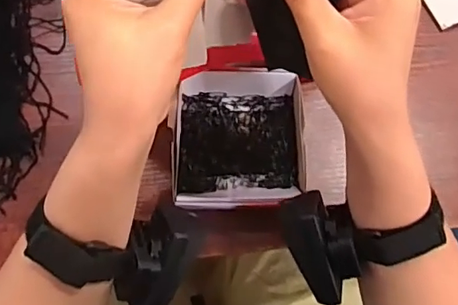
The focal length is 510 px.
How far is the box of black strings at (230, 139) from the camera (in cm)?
40.7
